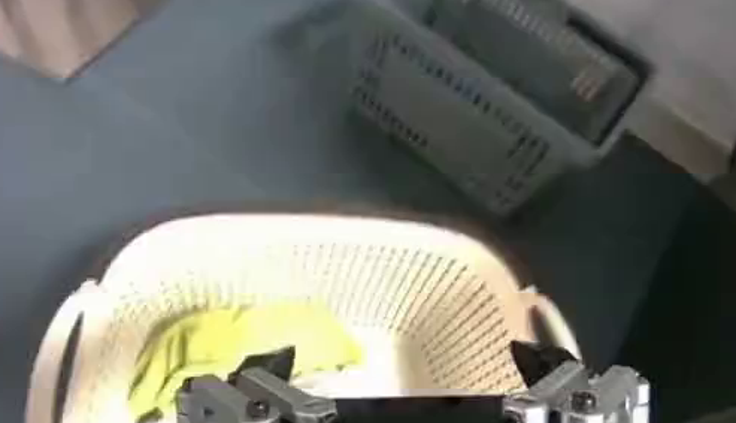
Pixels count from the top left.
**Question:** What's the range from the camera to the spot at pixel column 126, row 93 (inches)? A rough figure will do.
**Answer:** 36 in

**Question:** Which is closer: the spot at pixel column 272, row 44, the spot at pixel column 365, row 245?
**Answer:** The spot at pixel column 365, row 245

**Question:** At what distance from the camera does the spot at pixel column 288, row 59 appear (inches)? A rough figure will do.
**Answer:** 42 in

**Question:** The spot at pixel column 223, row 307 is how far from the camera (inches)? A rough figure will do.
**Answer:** 21 in

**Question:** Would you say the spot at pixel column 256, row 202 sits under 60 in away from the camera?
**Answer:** Yes

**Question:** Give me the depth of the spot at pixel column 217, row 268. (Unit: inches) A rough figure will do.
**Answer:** 19 in

